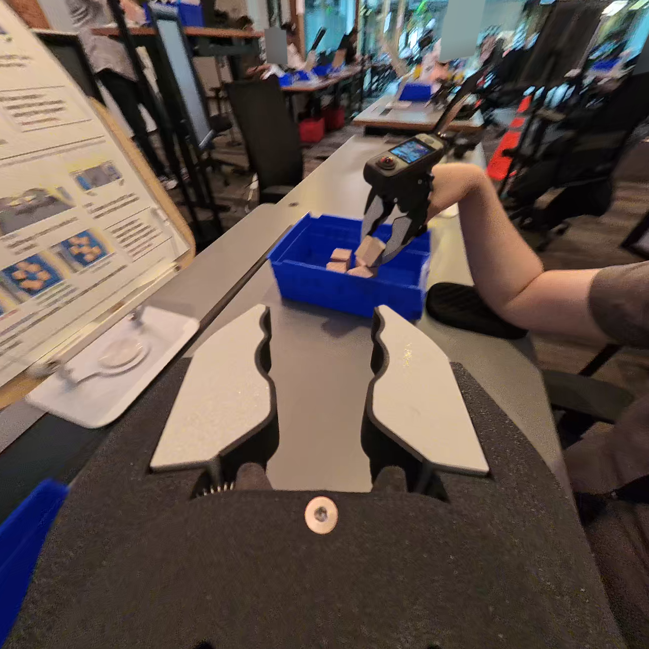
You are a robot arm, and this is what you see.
Of the spot at (237, 149) and the spot at (537, 83), the one sitting further away is the spot at (237, 149).
Of the spot at (23, 534) and the spot at (333, 109), the more remote from the camera is the spot at (333, 109).
Weighing the spot at (88, 263) against the spot at (331, 68) for camera distance, the nearer is the spot at (88, 263).
